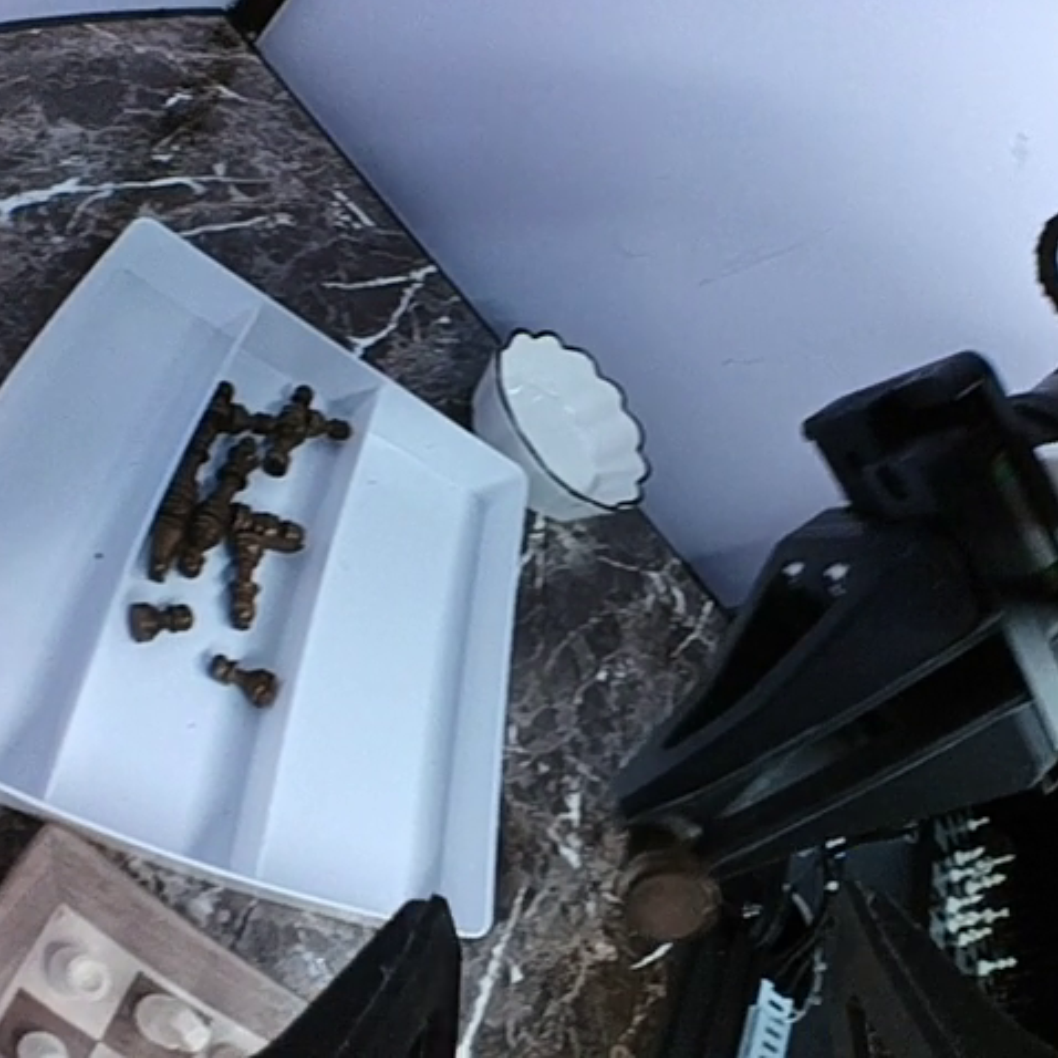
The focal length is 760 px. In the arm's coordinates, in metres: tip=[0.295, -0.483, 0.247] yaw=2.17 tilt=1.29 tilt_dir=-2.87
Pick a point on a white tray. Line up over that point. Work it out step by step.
White tray: at (348, 797)
Going straight down, the gripper lands at: (188, 968)
Offset right in the picture ≈ 0.061 m
Offset up in the picture ≈ 0.094 m
Picture right, in the arm's axes = (cos(yaw), sin(yaw)) = (cos(2.17), sin(2.17)) = (-0.564, 0.826)
Picture up, in the arm's axes = (-sin(yaw), cos(yaw)) = (-0.826, -0.564)
Move = offset right × picture right + offset up × picture up = 0.061 × (-0.564, 0.826) + 0.094 × (-0.826, -0.564) = (-0.112, -0.003) m
Target = tip + move = (0.295, -0.483) + (-0.112, -0.003) = (0.183, -0.486) m
Length of the move = √((-0.112)² + (-0.003)²) = 0.112 m
Lined up to begin with (within 0.02 m)? 0.112 ≥ 0.02, so no
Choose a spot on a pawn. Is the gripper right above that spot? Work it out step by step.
Pawn: at (151, 620)
Going straight down, the gripper lands at: (188, 968)
Offset right in the picture ≈ -0.047 m
Offset up in the picture ≈ 0.126 m
Picture right, in the arm's axes = (cos(yaw), sin(yaw)) = (cos(2.17), sin(2.17)) = (-0.564, 0.826)
Picture up, in the arm's axes = (-sin(yaw), cos(yaw)) = (-0.826, -0.564)
Move = offset right × picture right + offset up × picture up = -0.047 × (-0.564, 0.826) + 0.126 × (-0.826, -0.564) = (-0.078, -0.110) m
Target = tip + move = (0.295, -0.483) + (-0.078, -0.110) = (0.217, -0.593) m
Length of the move = √((-0.078)² + (-0.110)²) = 0.135 m
Lined up (within 0.02 m)? 0.135 ≥ 0.02, so no
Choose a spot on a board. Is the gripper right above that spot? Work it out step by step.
Board: at (63, 901)
Going straight down, the gripper lands at: (188, 968)
Offset right in the picture ≈ -0.048 m
Offset up in the picture ≈ 0.008 m
Picture right, in the arm's axes = (cos(yaw), sin(yaw)) = (cos(2.17), sin(2.17)) = (-0.564, 0.826)
Picture up, in the arm's axes = (-sin(yaw), cos(yaw)) = (-0.826, -0.564)
Move = offset right × picture right + offset up × picture up = -0.048 × (-0.564, 0.826) + 0.008 × (-0.826, -0.564) = (0.020, -0.044) m
Target = tip + move = (0.295, -0.483) + (0.020, -0.044) = (0.315, -0.527) m
Length of the move = √(0.020² + (-0.044)²) = 0.048 m
Lined up (within 0.02 m)? 0.048 ≥ 0.02, so no
